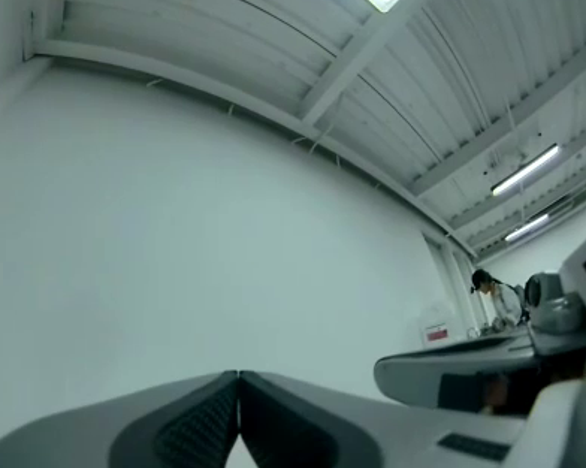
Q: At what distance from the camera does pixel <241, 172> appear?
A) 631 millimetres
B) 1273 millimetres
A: B)
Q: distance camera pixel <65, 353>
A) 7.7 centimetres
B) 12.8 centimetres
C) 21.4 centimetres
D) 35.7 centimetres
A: D)
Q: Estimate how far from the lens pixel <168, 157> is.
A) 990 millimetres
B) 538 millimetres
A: A)
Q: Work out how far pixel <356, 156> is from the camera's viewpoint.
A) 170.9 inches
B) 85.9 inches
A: B)
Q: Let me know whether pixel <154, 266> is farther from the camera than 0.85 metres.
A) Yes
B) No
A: B)
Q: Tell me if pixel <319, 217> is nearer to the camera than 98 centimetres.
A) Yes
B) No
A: B)
